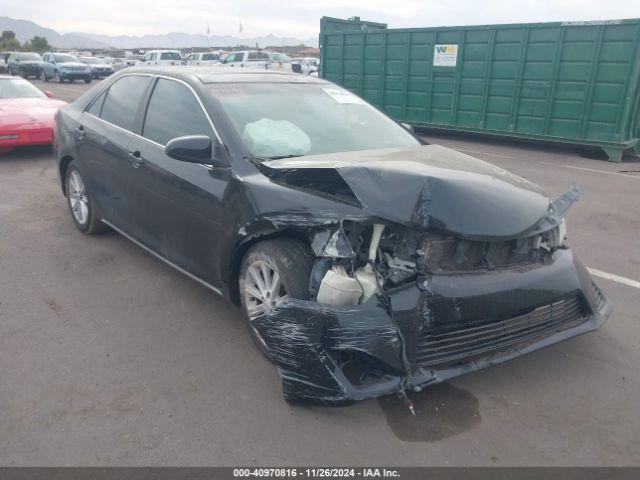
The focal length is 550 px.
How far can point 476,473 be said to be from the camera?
2426 mm

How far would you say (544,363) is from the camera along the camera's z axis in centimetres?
327

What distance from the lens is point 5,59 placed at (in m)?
33.8

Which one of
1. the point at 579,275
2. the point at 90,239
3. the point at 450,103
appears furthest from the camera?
the point at 450,103

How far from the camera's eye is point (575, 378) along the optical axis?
313 cm

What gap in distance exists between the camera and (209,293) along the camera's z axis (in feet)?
13.8

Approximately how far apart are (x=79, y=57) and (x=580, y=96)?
2862 cm

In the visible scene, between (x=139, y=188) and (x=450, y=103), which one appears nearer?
(x=139, y=188)

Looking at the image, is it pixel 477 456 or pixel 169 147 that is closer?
pixel 477 456

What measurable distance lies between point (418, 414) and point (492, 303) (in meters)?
0.67

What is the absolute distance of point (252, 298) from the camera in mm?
3322

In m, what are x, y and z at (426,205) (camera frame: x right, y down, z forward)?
(0.53, -0.17, 2.74)

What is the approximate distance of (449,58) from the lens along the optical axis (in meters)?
12.5

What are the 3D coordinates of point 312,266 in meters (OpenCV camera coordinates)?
(-0.04, 0.14, 2.99)

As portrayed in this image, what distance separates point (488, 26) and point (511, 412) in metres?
10.8

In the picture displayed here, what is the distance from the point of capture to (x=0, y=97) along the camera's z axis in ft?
32.5

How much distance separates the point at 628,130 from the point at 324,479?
1062 cm

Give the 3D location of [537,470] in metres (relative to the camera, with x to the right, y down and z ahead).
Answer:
(0.96, 1.02, 2.45)

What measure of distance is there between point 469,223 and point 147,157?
2447 mm

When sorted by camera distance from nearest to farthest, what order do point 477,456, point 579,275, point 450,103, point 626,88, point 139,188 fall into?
point 477,456, point 579,275, point 139,188, point 626,88, point 450,103

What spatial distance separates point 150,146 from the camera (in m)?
4.09

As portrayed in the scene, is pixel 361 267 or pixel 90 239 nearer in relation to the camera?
pixel 361 267

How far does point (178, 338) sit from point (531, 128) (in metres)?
10.2
